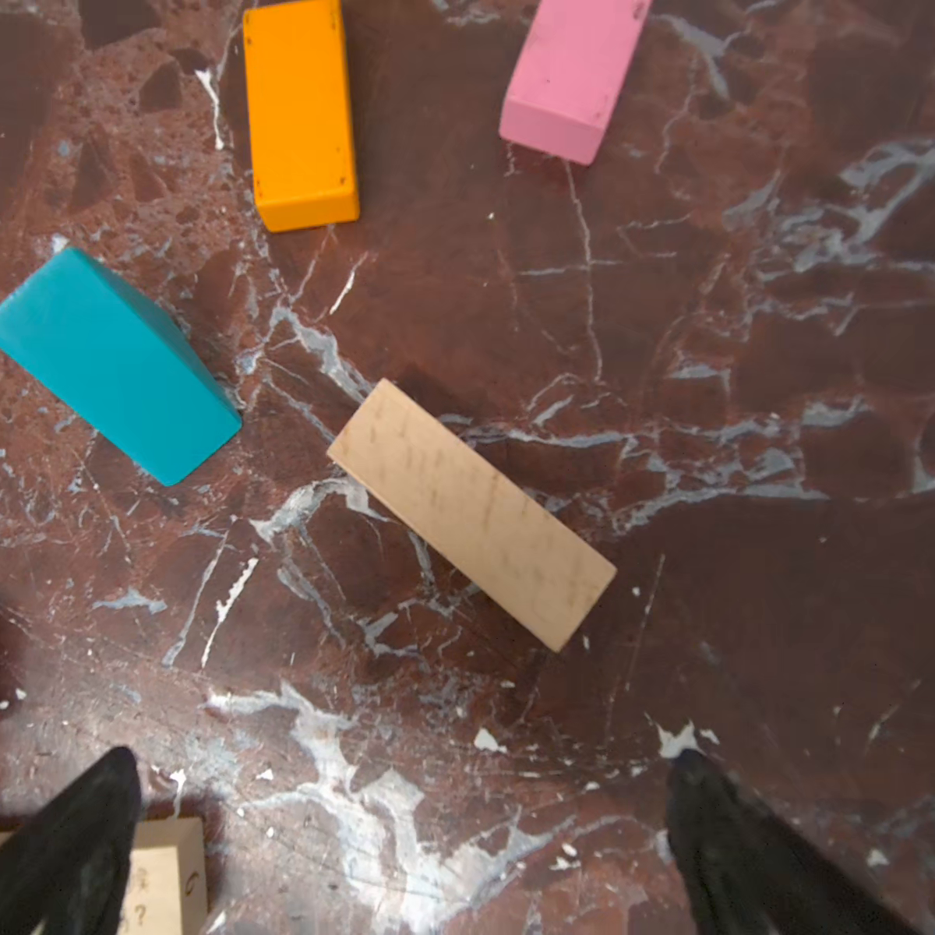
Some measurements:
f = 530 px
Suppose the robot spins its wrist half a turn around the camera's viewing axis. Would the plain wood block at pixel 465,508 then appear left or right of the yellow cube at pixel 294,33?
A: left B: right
A
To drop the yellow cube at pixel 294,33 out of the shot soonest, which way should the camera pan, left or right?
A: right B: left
A
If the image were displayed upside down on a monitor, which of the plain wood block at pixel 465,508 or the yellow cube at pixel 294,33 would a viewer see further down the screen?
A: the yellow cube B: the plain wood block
A
